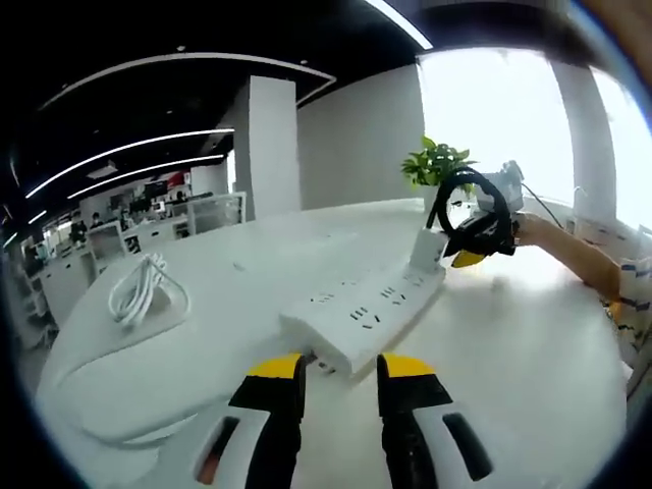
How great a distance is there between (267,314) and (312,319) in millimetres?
89

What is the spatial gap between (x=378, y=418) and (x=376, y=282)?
13.3cm

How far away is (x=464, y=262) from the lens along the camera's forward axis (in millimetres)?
250

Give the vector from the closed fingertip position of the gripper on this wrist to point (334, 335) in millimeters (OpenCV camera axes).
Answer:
(2, 10, 30)

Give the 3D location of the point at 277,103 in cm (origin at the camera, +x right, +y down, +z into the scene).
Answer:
(-79.5, -208.8, 233.7)

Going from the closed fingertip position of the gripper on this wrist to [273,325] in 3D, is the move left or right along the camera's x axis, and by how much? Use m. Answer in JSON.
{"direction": "left", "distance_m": 0.063}

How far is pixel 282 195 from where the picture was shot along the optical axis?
9.120 feet

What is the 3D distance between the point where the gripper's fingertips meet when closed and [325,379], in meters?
0.050

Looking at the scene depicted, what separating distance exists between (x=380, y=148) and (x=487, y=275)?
102.70 inches

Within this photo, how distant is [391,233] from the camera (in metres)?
0.560

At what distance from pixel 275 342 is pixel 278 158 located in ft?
9.405

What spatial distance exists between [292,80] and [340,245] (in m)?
3.241

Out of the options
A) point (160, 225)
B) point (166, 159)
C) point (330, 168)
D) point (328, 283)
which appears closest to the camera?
point (328, 283)

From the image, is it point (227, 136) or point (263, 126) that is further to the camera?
point (227, 136)

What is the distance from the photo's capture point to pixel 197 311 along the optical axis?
9.10 inches

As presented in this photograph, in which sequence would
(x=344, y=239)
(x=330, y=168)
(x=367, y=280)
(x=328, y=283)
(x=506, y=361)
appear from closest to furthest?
(x=506, y=361)
(x=367, y=280)
(x=328, y=283)
(x=344, y=239)
(x=330, y=168)

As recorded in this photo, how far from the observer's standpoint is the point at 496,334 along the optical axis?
0.534ft

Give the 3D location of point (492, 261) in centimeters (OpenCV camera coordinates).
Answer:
(30.8, 1.1, 34.1)

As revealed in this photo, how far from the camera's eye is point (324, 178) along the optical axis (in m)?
3.267

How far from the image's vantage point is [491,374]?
12.2 cm

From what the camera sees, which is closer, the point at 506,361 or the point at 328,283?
the point at 506,361

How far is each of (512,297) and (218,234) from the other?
2.688 ft

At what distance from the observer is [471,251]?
0.240 meters

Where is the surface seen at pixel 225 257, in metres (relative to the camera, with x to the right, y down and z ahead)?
(-0.242, 0.004, 0.432)

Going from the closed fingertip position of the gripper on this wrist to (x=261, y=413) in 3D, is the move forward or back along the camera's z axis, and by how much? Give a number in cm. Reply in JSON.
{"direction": "back", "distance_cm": 6.8}

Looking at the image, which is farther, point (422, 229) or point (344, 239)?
point (344, 239)

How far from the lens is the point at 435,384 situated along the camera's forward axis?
0.233ft
